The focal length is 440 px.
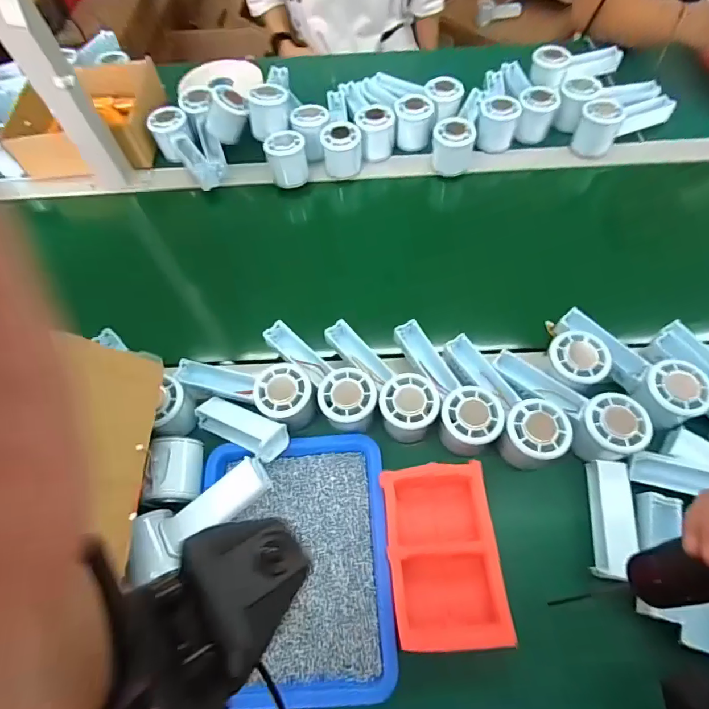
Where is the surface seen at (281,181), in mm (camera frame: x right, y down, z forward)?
(-108, -256, 645)

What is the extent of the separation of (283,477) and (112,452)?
0.169 metres

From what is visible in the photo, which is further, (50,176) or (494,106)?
(50,176)

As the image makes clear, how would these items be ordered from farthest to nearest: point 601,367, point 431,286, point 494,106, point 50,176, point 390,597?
point 431,286 > point 50,176 > point 494,106 > point 601,367 > point 390,597

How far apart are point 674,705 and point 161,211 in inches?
33.91

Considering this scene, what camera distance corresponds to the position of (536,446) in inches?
15.66

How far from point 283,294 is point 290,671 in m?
0.692

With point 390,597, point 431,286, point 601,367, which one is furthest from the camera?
point 431,286

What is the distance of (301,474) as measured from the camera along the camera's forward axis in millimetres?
445

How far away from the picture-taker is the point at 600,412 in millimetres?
407

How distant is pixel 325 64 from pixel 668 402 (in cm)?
81.3

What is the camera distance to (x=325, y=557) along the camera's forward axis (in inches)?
16.08

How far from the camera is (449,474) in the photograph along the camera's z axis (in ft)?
1.338

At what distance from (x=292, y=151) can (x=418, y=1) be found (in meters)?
0.720

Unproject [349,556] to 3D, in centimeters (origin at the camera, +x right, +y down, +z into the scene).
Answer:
(-0.5, 18.8, 40.7)

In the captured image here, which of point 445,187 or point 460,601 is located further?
point 445,187

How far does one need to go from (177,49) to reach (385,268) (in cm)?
141.0

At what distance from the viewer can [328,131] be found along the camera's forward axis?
2.048 ft

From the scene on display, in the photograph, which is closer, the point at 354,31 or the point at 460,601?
the point at 460,601

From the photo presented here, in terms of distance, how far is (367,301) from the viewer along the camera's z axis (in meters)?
0.928

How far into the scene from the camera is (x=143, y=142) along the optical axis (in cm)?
67.3

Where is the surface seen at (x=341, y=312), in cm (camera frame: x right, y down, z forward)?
(-2.7, -9.1, 93.7)

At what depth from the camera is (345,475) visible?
1.442ft
